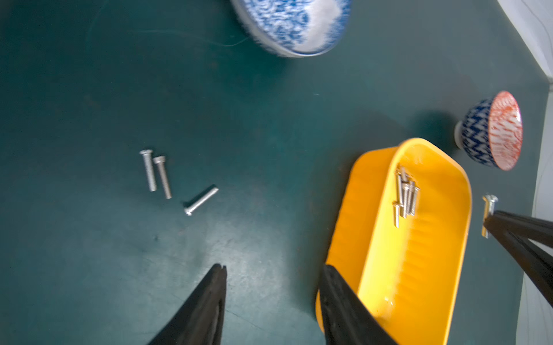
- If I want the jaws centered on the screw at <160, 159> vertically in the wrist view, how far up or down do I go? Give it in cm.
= 2.0 up
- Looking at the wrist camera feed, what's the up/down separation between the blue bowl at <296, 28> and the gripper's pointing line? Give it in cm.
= 11.8 up
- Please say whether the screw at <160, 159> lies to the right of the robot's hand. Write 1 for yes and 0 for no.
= 0
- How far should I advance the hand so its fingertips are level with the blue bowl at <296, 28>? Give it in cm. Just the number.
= 17.7
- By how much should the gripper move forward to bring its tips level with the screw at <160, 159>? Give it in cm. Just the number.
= 8.6
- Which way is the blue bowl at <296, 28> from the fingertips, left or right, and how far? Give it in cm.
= 2.4 right
